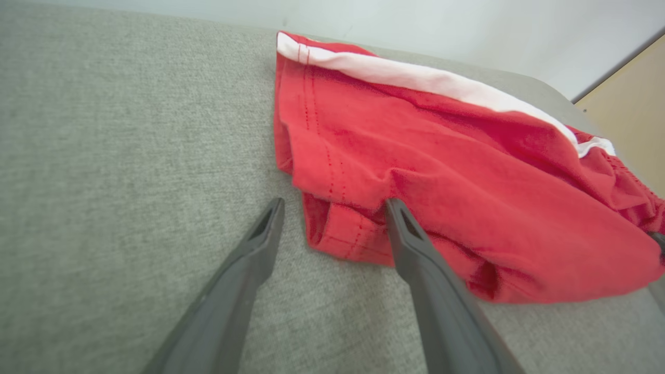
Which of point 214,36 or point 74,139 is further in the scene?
point 214,36

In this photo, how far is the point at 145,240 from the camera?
2.92 inches

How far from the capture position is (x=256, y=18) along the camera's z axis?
32.4 cm

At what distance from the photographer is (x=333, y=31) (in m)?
0.387

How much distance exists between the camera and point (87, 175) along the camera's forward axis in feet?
0.258

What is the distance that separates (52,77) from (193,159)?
0.228ft

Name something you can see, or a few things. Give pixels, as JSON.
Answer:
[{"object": "garment", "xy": [441, 171]}, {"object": "light wooden panel", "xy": [634, 104]}]

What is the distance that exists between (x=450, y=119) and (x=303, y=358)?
0.164 metres

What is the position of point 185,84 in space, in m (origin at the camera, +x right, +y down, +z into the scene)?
(-0.068, -0.044, 0.117)

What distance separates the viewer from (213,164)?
96 millimetres

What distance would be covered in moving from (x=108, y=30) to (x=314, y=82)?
0.109m

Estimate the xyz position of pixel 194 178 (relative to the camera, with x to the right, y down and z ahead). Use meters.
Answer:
(-0.049, 0.000, 0.090)

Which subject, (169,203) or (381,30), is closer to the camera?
(169,203)

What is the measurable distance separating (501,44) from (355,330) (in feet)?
2.402

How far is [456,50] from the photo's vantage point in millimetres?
542

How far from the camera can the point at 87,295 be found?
0.205ft

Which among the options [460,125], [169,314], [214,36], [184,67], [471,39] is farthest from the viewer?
[471,39]

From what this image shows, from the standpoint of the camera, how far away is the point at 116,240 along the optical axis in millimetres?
72
